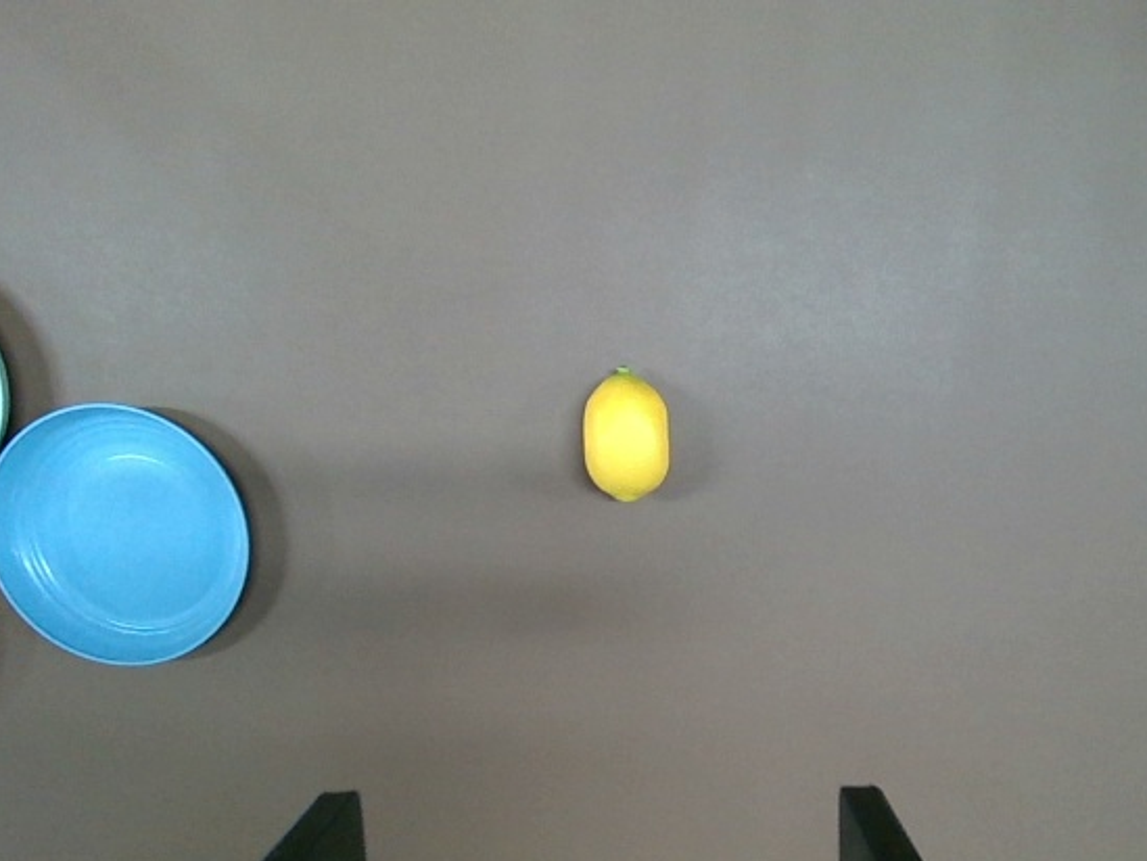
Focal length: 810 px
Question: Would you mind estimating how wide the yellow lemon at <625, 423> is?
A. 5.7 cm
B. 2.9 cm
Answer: A. 5.7 cm

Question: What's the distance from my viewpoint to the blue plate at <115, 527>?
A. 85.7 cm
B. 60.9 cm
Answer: B. 60.9 cm

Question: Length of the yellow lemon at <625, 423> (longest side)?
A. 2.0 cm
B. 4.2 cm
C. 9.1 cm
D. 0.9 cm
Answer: C. 9.1 cm

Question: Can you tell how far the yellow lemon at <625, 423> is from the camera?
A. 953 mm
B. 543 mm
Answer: B. 543 mm

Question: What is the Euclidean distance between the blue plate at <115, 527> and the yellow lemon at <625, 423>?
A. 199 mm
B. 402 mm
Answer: B. 402 mm

